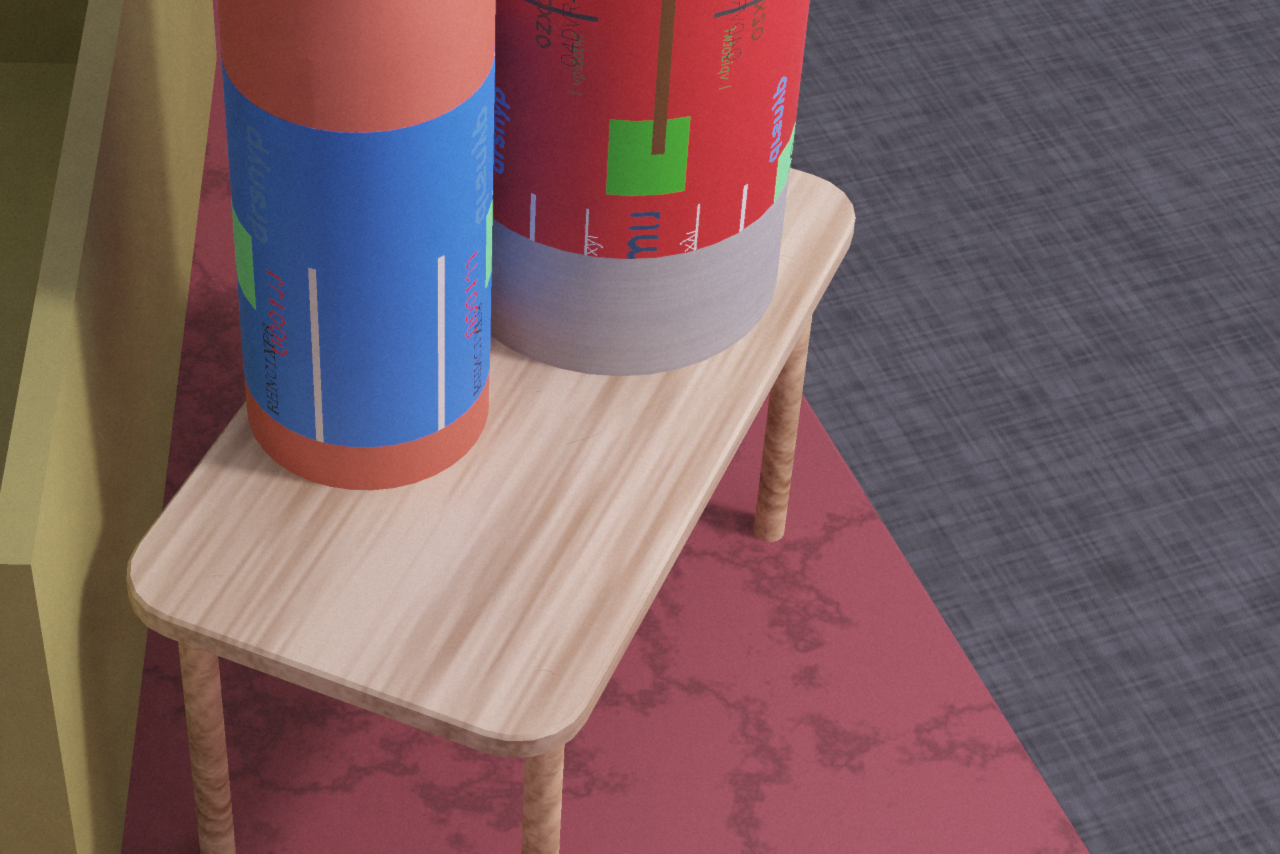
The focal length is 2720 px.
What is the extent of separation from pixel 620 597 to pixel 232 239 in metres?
0.316

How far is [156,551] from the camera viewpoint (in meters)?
0.646

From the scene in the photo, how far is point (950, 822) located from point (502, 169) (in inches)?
9.00

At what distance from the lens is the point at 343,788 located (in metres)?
0.752

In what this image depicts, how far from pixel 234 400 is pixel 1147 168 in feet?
4.236

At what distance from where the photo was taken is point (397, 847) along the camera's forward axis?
739mm

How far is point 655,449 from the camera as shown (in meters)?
0.679

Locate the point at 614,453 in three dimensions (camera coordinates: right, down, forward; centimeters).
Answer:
(-0.6, 0.7, 67.7)

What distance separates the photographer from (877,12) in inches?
84.75

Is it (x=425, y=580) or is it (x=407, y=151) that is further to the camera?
(x=425, y=580)

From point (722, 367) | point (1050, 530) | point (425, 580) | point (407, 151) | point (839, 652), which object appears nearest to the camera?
point (407, 151)

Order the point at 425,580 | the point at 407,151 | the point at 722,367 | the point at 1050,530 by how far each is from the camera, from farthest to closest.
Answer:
the point at 1050,530 → the point at 722,367 → the point at 425,580 → the point at 407,151

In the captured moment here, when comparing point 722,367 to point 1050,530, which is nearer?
point 722,367

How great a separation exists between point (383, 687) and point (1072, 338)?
4.358ft

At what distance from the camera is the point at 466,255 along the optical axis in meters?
0.628

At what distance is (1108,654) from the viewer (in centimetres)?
168.9

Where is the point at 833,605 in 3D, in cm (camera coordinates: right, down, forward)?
(5.7, 5.3, 80.9)

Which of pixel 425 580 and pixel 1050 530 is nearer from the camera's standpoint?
pixel 425 580

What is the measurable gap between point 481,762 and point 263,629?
0.145m

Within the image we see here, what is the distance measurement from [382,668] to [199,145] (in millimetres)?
346

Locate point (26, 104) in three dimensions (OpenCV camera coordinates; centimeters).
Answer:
(-21.4, -11.3, 95.2)

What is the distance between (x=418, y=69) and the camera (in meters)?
0.579

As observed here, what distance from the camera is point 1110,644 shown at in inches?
66.75
